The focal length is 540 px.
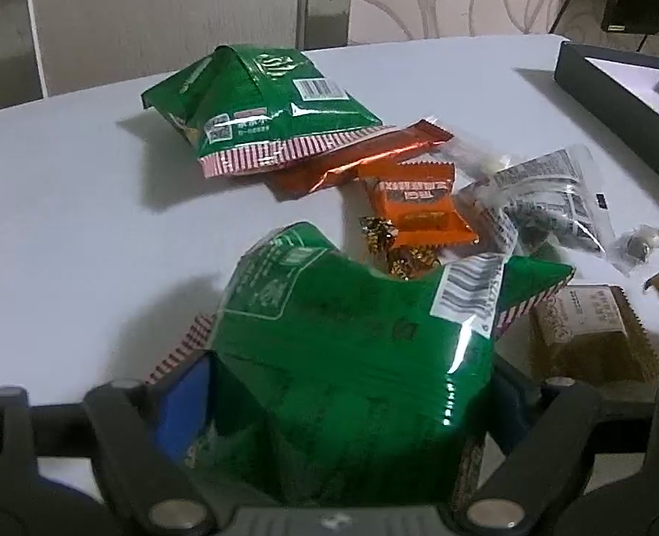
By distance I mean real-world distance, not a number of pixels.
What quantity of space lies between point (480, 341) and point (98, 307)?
0.178 m

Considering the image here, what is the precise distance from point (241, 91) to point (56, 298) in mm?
144

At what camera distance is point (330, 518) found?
0.062 metres

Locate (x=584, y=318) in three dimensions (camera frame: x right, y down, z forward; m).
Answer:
(0.105, 0.022, 0.205)

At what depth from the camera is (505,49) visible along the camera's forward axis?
0.533 meters

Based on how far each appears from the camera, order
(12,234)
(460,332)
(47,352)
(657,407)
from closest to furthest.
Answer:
(657,407) < (460,332) < (47,352) < (12,234)

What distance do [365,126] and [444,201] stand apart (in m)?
0.069

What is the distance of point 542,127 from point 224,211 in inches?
10.35

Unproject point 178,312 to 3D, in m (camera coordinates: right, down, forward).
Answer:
(-0.066, 0.020, 0.231)

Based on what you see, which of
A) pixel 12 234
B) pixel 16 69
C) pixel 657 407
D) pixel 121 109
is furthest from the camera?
pixel 16 69

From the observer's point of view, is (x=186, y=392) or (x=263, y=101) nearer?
(x=186, y=392)

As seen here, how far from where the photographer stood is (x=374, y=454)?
10.7cm

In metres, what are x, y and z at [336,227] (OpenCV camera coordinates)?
(0.003, -0.021, 0.282)

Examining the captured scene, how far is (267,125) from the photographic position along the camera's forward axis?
0.273 metres

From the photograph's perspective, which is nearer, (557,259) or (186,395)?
(186,395)

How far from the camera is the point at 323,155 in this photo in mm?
314

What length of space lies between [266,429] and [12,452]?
5.8 centimetres

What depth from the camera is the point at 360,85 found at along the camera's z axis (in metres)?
0.423

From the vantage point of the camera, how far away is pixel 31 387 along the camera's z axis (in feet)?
0.631

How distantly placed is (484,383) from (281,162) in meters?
0.199

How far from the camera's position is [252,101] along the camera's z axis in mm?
275

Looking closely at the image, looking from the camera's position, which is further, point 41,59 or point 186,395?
point 41,59

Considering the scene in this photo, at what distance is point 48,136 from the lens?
34.2 cm
